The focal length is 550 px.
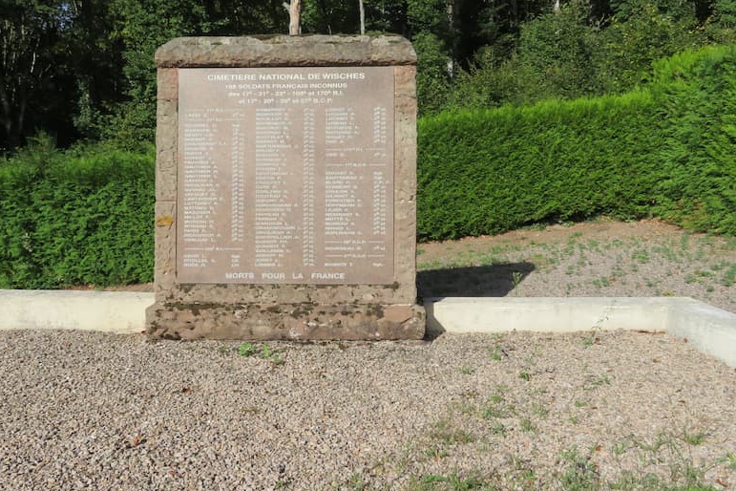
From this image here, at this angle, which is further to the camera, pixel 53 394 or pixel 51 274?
pixel 51 274

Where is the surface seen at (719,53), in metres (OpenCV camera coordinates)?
(6.16, -3.38, 10.20)

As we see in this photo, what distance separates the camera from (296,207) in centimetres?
506

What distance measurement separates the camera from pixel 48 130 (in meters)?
26.0

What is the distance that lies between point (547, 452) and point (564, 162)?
31.7ft

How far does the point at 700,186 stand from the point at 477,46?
22082 mm

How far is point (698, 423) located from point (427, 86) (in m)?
15.9

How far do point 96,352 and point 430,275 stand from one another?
556 centimetres

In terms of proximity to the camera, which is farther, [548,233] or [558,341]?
[548,233]

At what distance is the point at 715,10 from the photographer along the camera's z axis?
24529 millimetres

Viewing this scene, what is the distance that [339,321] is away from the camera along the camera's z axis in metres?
4.96

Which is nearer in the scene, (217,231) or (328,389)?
(328,389)

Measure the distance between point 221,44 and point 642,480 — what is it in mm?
4563

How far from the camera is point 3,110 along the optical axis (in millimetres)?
25399

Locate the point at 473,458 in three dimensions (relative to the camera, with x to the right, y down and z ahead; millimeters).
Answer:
(539, 1103, 2876)

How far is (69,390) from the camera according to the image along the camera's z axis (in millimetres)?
3760

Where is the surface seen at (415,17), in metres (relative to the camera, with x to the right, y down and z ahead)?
(2.04, -9.91, 24.51)

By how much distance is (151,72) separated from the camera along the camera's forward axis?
20.4 metres

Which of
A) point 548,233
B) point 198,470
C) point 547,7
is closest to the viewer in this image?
point 198,470

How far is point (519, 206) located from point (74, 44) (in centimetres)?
2445

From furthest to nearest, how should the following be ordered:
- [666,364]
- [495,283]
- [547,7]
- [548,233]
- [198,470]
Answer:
1. [547,7]
2. [548,233]
3. [495,283]
4. [666,364]
5. [198,470]

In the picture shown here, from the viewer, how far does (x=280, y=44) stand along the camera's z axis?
4988 millimetres

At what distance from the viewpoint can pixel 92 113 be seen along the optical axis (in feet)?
80.2
